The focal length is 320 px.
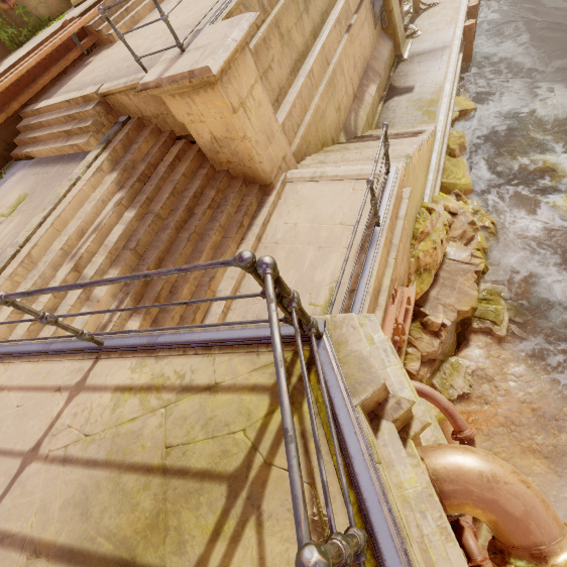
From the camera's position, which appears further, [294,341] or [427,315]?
[427,315]

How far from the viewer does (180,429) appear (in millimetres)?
2432

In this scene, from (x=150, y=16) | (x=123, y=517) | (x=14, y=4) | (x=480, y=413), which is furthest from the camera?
(x=14, y=4)

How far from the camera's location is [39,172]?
6.63 m

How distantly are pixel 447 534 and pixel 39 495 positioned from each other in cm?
307

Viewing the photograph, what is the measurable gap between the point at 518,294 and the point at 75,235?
10.2m

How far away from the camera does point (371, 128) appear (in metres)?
11.5

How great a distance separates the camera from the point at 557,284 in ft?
27.6

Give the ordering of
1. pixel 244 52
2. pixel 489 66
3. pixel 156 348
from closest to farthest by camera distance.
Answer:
pixel 156 348 < pixel 244 52 < pixel 489 66

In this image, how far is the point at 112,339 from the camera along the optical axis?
123 inches

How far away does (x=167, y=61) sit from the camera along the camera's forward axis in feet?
16.4

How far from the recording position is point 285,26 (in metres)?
7.09

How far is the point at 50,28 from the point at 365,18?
32.0 ft

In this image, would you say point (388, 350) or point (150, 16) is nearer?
point (388, 350)

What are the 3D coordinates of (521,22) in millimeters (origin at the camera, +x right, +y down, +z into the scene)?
(11756, -12911, 15429)

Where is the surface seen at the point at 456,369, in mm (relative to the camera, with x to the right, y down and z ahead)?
(4101, 2029, 7650)

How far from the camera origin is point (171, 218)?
18.8 feet

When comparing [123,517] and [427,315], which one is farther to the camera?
[427,315]

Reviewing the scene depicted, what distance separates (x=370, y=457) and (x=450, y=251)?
26.8 feet

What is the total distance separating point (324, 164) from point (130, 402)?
20.3ft

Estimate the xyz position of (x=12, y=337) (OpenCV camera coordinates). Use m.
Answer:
(-3.86, 0.76, 4.68)

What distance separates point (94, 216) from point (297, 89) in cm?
529

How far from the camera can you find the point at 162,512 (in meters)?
2.17
